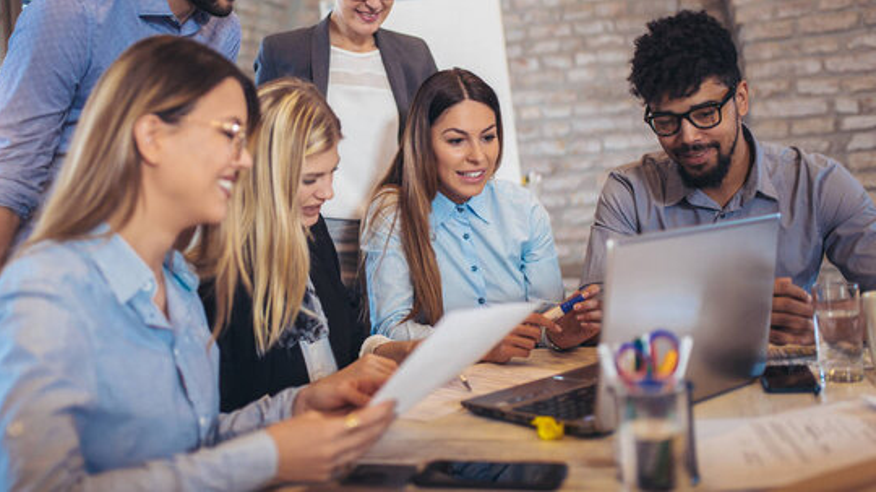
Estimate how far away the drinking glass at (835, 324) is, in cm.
121.5
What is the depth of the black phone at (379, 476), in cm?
89.2
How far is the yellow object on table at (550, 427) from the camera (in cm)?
99.3
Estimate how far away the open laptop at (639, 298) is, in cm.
106.4
